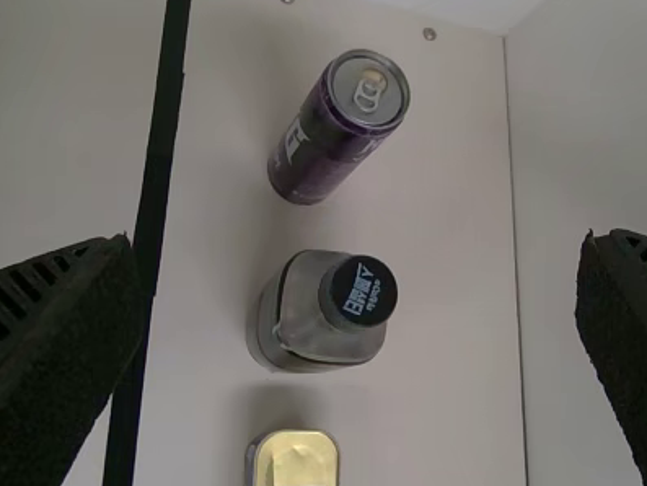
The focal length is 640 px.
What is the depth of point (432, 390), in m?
0.514
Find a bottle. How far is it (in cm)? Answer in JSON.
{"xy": [318, 317], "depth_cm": 35.0}
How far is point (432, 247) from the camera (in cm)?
55.3
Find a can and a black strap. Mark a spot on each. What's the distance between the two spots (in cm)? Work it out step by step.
Can: at (359, 100), depth ≈ 38.9 cm
Black strap: at (119, 463), depth ≈ 41.0 cm
Difference in the image plane ≈ 27.8 cm
Depth difference = 41.0 - 38.9 = 2.1 cm
Total distance = √(difference in the image plane² + depth difference²) = √(27.8² + 2.1²) = 27.9 cm
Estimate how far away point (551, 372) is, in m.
0.521
